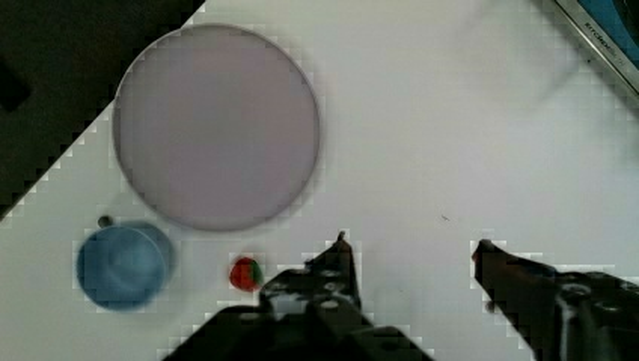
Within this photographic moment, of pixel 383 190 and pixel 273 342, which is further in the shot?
pixel 383 190

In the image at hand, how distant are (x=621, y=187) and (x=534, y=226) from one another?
117mm

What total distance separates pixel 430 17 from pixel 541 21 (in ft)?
0.457

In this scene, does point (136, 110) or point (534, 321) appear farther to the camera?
point (136, 110)

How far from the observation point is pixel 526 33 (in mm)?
583

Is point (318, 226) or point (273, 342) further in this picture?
point (318, 226)

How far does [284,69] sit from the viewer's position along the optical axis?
567mm

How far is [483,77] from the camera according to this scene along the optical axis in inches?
22.74

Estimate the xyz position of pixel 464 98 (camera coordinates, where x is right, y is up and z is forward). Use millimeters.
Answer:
(171, 95, 575)

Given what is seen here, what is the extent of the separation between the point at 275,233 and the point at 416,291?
18.3 cm

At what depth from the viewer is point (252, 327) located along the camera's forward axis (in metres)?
0.098

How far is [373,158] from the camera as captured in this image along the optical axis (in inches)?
22.19

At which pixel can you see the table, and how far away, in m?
(452, 136), 0.572 m

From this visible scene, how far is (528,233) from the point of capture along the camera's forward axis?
567 millimetres

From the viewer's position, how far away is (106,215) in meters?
0.556

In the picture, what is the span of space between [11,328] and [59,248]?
11.1 cm

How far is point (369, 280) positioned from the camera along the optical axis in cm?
55.9

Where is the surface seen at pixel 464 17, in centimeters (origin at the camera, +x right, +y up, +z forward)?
(17.3, 19.8, 58.3)
